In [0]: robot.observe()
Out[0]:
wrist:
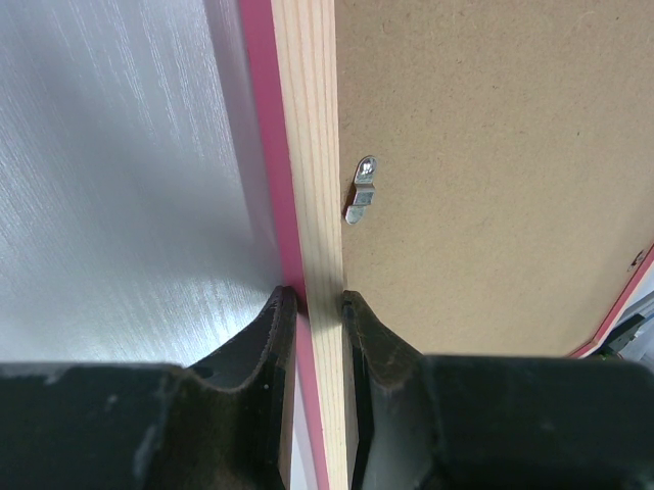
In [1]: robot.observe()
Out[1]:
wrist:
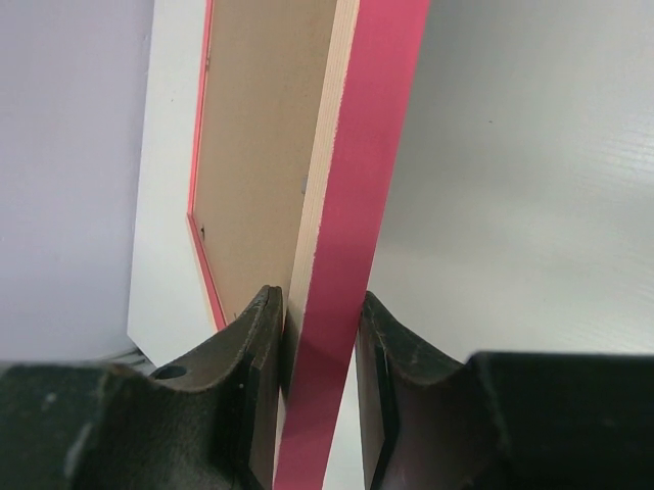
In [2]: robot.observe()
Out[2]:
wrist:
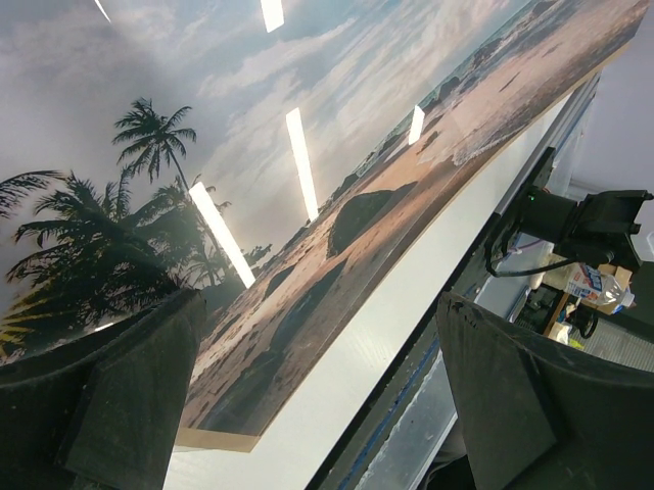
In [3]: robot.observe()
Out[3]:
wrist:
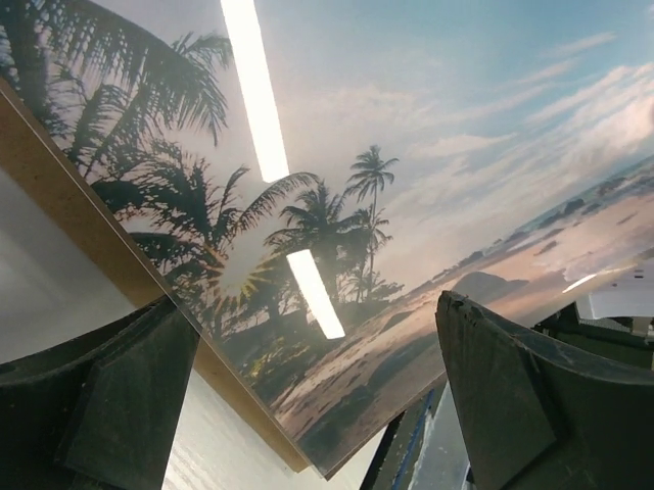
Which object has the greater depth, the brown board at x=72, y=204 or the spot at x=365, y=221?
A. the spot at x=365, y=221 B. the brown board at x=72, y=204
A.
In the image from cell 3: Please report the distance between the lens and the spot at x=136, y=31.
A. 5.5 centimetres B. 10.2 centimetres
B.
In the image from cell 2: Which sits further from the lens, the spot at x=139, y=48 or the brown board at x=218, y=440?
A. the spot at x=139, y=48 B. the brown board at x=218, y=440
B.
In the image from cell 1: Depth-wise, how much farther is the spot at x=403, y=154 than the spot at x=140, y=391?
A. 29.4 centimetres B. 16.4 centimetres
A.
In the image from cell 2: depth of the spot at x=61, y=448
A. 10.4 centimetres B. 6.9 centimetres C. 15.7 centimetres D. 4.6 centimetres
B.
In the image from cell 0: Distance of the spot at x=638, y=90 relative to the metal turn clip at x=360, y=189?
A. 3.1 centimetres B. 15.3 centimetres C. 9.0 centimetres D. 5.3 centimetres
B.
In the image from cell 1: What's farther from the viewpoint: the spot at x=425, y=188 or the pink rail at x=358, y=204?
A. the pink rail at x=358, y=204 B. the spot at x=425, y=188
B.
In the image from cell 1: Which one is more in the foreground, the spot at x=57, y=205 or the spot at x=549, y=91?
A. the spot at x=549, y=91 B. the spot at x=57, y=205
A.
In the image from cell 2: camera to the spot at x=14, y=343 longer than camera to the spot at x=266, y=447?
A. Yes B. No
B.
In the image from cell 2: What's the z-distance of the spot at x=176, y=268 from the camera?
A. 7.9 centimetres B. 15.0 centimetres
B.
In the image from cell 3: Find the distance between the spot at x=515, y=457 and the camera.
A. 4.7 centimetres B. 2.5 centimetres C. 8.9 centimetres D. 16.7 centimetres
C.
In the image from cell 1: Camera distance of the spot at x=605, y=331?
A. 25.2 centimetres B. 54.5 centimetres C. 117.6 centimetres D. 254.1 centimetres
A.
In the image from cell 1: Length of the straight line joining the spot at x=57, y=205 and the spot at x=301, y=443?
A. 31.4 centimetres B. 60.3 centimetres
B.
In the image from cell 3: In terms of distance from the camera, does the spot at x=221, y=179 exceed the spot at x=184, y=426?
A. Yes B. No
B.
